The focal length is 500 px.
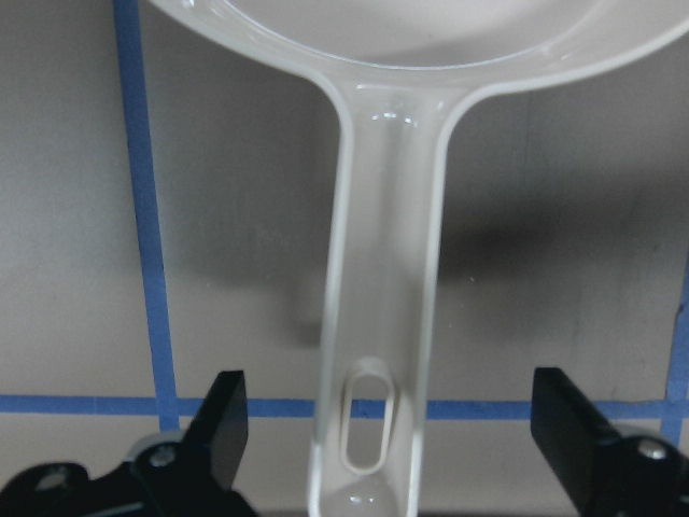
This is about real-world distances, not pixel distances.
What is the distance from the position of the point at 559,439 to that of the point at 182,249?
0.162m

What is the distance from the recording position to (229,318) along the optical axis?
224mm

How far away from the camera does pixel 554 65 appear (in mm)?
195

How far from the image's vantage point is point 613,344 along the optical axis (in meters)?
0.226

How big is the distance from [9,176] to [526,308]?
228mm

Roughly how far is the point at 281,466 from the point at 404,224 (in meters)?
0.139

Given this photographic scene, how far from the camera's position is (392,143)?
0.570ft

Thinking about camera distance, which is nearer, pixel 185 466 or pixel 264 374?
pixel 185 466

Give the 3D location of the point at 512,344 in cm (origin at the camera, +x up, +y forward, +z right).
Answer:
(-3.9, 22.6, 7.2)

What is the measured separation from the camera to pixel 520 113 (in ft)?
0.662

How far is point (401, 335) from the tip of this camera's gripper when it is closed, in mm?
32

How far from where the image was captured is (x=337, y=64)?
19.3 cm

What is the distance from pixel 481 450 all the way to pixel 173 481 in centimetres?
18.4

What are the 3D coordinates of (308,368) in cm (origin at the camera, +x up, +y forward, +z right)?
(-5.1, 23.0, -2.0)

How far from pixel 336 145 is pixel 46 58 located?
0.119 m

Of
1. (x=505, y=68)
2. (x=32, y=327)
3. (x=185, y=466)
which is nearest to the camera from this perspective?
(x=185, y=466)

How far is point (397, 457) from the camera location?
0.177m

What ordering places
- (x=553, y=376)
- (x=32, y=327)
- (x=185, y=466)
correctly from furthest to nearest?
(x=32, y=327), (x=553, y=376), (x=185, y=466)

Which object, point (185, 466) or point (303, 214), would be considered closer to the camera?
point (185, 466)

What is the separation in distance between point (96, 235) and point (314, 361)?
109mm

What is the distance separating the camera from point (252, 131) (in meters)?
0.204

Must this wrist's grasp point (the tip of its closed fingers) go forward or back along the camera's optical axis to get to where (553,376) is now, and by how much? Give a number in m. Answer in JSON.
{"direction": "back", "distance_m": 0.024}

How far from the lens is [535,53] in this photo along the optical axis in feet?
0.637

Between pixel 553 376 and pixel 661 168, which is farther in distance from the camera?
pixel 661 168

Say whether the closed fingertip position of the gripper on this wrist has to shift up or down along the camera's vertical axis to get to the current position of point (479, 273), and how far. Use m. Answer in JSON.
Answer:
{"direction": "up", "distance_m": 0.032}

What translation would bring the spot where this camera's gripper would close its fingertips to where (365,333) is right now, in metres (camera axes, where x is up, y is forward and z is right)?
(0.010, 0.031, -0.007)

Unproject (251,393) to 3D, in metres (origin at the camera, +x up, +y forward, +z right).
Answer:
(-0.063, 0.233, -0.047)
